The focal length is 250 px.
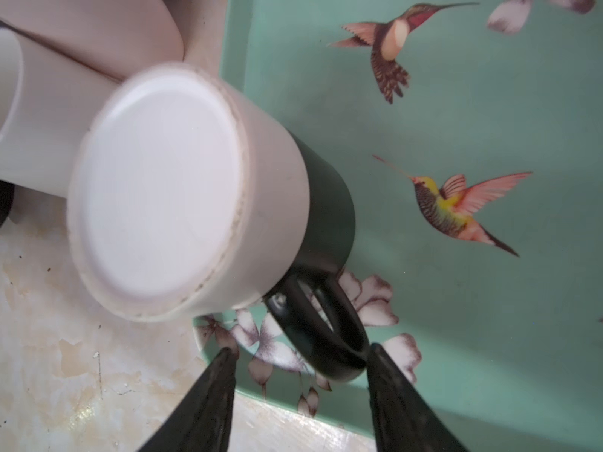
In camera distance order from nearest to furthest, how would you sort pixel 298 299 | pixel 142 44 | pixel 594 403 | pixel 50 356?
pixel 298 299
pixel 594 403
pixel 142 44
pixel 50 356

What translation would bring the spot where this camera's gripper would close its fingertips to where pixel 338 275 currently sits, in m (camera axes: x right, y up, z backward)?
(0.024, 0.019, -0.054)

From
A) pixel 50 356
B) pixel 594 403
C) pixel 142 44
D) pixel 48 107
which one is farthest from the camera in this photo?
pixel 50 356

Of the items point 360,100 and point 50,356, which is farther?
point 50,356

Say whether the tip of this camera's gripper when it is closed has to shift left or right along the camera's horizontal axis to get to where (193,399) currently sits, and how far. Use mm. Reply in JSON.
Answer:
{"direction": "left", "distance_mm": 27}

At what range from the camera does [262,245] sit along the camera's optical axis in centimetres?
6.9

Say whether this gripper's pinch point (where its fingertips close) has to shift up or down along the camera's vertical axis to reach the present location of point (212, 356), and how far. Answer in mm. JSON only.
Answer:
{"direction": "down", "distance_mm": 29}

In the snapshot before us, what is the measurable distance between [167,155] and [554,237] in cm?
16.7

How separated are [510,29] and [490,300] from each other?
0.134 metres

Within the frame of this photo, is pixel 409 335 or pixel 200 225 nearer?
pixel 200 225

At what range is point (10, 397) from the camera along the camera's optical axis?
0.247m

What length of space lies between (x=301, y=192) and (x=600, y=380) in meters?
0.152

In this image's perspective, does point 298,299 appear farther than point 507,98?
No

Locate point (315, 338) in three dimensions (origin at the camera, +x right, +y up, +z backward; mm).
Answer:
(4, -35, -87)

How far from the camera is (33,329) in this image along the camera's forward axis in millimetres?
244

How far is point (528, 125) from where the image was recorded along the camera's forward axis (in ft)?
0.416

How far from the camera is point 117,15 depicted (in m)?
0.153

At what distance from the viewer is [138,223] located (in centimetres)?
7.2

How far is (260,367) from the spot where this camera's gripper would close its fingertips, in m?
0.078

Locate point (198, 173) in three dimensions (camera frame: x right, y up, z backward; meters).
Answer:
(-0.027, 0.013, -0.066)

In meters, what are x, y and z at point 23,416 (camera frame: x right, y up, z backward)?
(-0.256, -0.165, -0.238)

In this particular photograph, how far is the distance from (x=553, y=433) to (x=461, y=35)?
7.45 inches

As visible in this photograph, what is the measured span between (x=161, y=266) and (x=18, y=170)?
0.156 metres

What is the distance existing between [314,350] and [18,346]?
1.088 feet

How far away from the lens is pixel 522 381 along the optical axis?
122 millimetres

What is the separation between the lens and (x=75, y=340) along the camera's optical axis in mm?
225

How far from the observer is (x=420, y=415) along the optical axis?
0.064m
